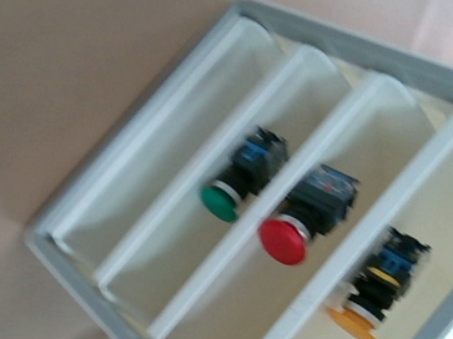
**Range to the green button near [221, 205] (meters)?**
0.381 meters

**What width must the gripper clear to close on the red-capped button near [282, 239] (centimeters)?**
3.5 centimeters

